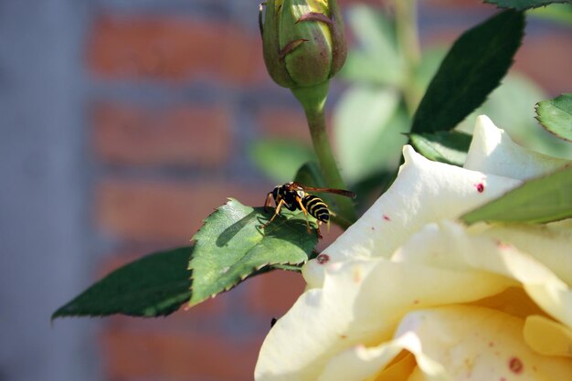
Q: How long is the insect? In cm, please. Round it. Format: JSON
A: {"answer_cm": 2}
Q: How far does the rose petal seen at column 411, row 209 extend at its longest? In cm, please. Round it. Format: JSON
A: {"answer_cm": 5}
Q: How far back from the lens is the insect? In cm, please. Round it. Format: JSON
A: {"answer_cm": 30}
Q: Give the 3D distance separating the rose petal seen at column 411, row 209 and the green leaf seen at column 136, row 289. In cm, please. Round it. Format: JSON
A: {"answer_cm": 9}
